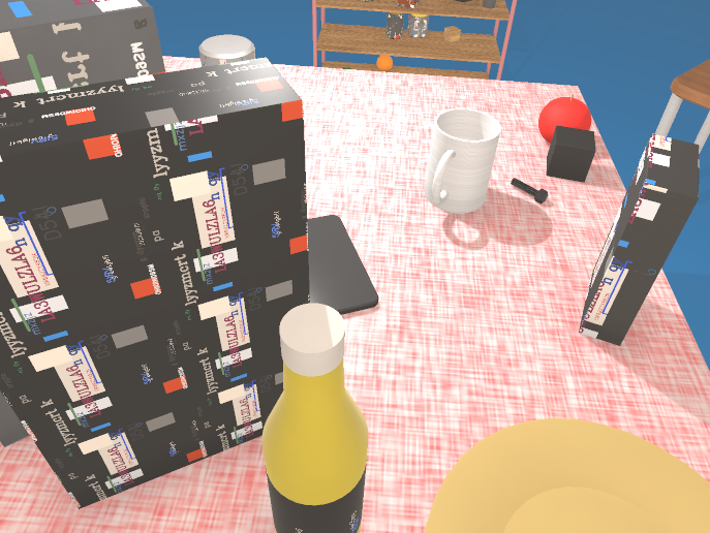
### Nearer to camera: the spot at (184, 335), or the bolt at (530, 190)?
the spot at (184, 335)

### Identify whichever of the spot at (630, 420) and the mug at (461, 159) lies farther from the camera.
the mug at (461, 159)

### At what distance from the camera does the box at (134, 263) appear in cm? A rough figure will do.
31 cm

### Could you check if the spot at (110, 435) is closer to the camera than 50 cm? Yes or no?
yes

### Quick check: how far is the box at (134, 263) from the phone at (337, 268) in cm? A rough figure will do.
32 cm

